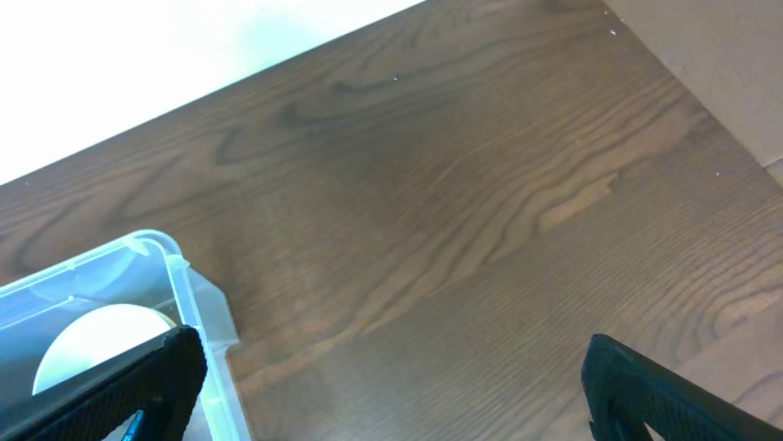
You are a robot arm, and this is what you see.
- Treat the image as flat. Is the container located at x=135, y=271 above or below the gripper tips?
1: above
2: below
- 1
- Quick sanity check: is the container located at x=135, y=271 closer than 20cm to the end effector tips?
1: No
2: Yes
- 1
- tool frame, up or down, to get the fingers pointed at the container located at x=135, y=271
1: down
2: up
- 1
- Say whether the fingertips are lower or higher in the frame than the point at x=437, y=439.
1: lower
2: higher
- 2
